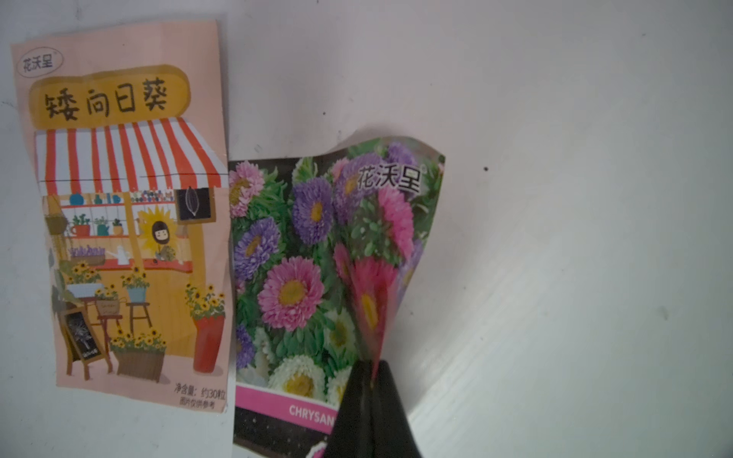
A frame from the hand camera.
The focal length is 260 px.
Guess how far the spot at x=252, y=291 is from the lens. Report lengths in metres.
0.123 m.
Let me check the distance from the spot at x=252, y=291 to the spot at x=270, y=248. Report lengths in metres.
0.021 m.
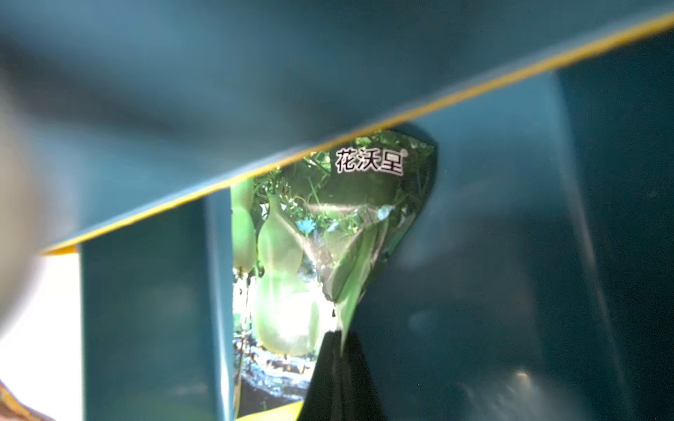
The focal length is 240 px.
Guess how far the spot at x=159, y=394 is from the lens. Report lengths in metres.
0.103 m.
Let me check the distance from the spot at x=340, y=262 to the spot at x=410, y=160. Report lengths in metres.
0.049 m.
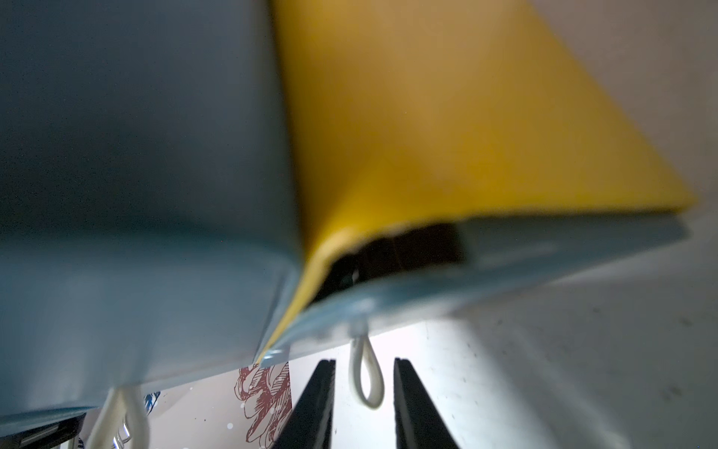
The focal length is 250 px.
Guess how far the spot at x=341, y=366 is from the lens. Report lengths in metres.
0.228 m.
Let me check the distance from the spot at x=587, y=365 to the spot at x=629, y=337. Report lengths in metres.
0.013 m.
